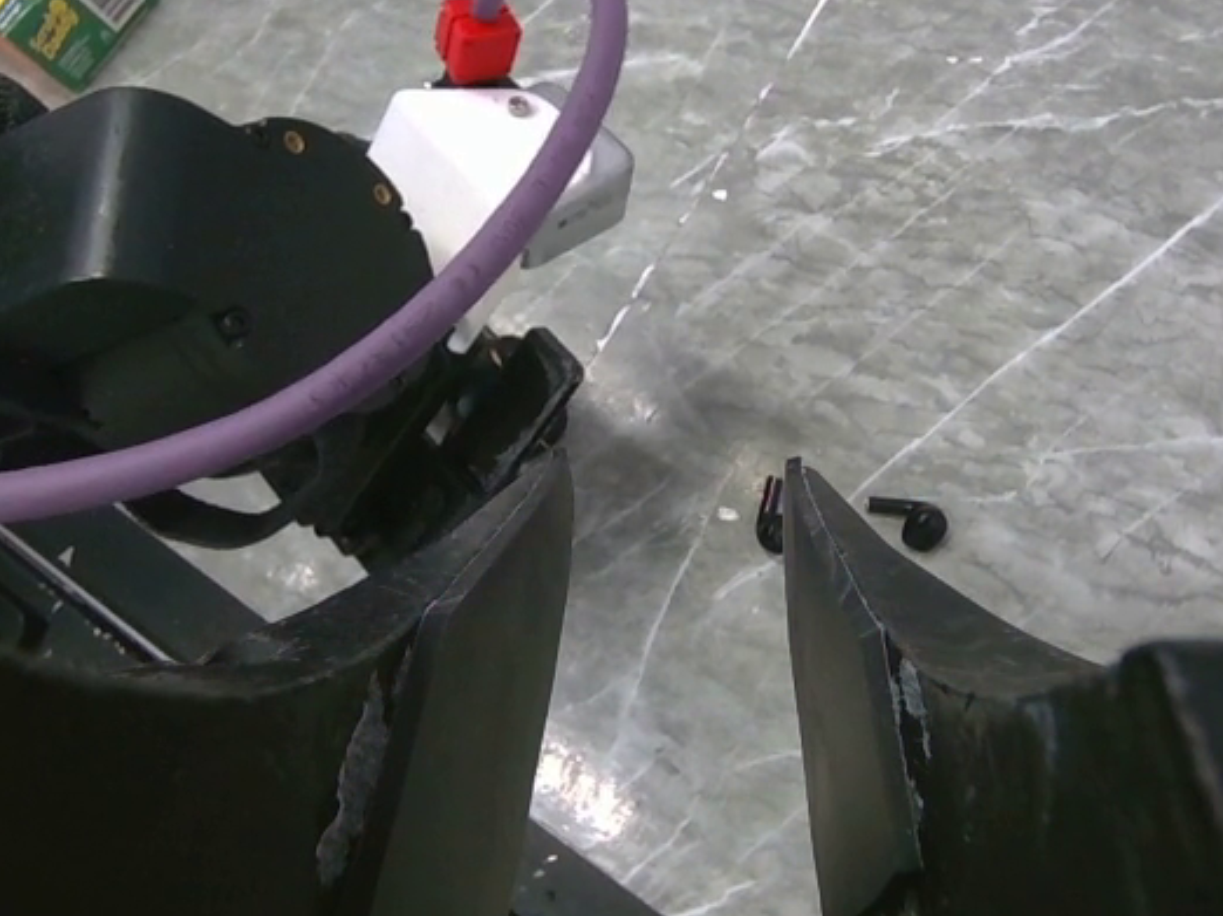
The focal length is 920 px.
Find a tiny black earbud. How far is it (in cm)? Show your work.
Pixel: (926, 525)
Endpoints: (893, 499), (939, 542)
Apparent size = sqrt((939 - 893)**2 + (542 - 499)**2) = 63 px
Physical size ~ 2.3 cm
Depth = focal length * physical size / apparent size = 920 * 2.3 / 63 = 33.6 cm
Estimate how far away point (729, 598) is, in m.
0.352
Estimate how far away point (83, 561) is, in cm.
40.6
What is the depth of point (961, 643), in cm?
7.8
